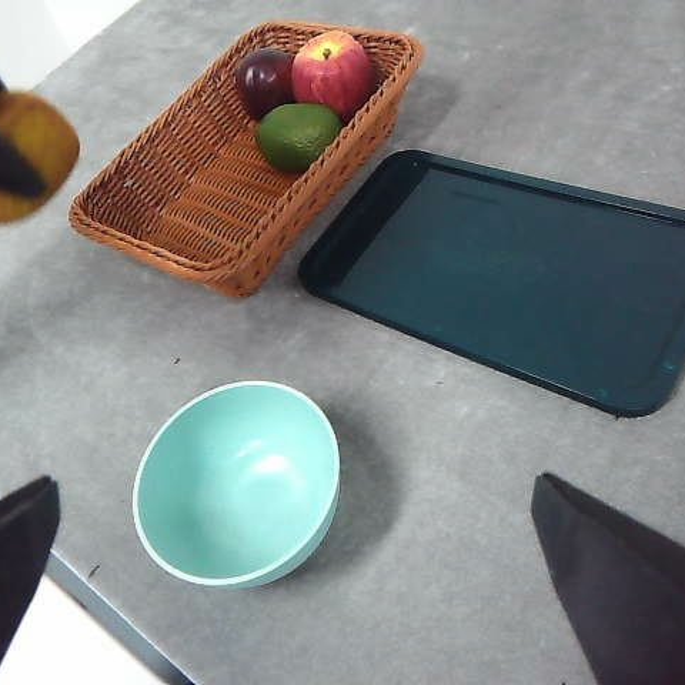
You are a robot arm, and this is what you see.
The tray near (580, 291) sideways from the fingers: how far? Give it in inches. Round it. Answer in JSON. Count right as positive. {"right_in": 7}
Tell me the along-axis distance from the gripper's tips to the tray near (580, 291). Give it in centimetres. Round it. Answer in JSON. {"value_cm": 30}
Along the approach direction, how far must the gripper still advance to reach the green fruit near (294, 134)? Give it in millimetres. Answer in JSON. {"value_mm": 435}
